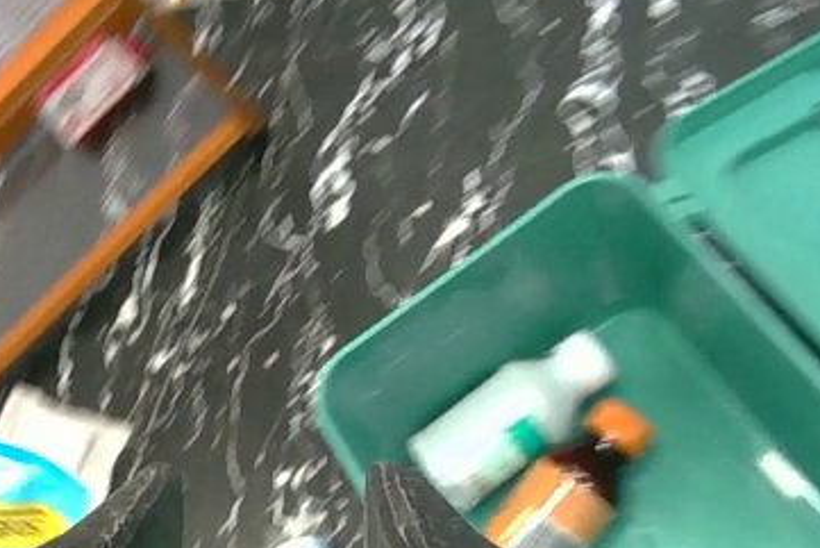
Q1. Calling sorted(objects, key=lambda o: o.y) on pixel coordinates with y pointing down, which is last, the brown bottle @ [557, 508] or the orange cap @ [614, 421]? Answer in JSON.
A1. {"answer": "the brown bottle"}

Q2. If pixel rows were numbered from the bottom of the photo upward, which of the white bottle @ [516, 414] or the brown bottle @ [557, 508] would sit on a lower-numbered row? Answer in JSON.
A2. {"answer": "the brown bottle"}

Q3. Seen through the back of a slide of this image, which side holds the orange cap @ [614, 421], left or right? Answer in JSON.
A3. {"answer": "left"}

